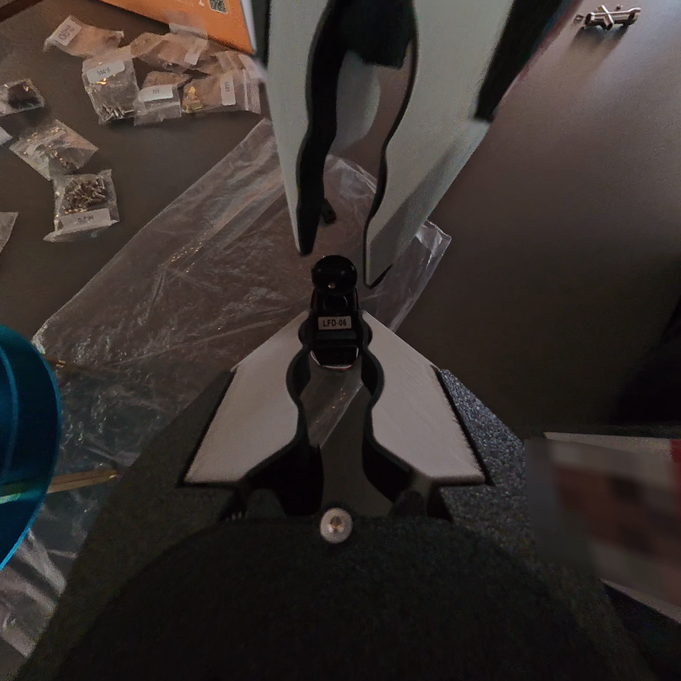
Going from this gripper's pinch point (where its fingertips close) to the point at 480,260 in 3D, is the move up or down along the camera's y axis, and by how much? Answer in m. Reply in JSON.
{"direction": "up", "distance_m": 0.038}

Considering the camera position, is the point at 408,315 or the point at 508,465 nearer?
the point at 508,465

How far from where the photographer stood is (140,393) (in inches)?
6.27

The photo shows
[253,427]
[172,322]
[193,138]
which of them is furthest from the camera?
[193,138]

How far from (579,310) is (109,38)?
434mm

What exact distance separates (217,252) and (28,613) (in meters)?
0.20

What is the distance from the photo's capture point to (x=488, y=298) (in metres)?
0.18

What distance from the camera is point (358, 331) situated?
0.13 metres

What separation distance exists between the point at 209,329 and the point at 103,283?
0.08 meters

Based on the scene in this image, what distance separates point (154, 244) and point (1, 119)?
17.7cm

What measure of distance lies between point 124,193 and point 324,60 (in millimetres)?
182

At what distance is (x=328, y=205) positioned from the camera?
19.6 centimetres

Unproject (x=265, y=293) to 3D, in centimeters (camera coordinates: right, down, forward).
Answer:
(-4.7, -2.9, 17.9)

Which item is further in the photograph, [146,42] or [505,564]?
[146,42]

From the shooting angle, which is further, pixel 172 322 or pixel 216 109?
pixel 216 109

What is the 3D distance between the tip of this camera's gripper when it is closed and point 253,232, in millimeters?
92

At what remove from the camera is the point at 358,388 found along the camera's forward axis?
0.16 meters

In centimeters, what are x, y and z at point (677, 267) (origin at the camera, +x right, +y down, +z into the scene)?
(22.2, -4.8, 18.8)

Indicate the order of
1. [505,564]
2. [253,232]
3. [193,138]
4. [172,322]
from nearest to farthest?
[505,564]
[172,322]
[253,232]
[193,138]

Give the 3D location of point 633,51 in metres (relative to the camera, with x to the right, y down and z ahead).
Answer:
(0.262, -0.258, 0.256)

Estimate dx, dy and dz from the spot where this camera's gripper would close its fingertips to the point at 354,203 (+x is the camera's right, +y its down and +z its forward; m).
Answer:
(0.010, -0.082, 0.048)

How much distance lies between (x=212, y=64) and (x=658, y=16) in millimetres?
419

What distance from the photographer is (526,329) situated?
0.17m

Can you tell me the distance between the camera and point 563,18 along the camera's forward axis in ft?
0.28

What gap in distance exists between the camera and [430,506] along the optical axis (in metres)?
0.06

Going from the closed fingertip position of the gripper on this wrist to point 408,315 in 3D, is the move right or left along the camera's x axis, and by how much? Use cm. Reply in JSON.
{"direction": "right", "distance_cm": 4.2}

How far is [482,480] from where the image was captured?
6.3cm
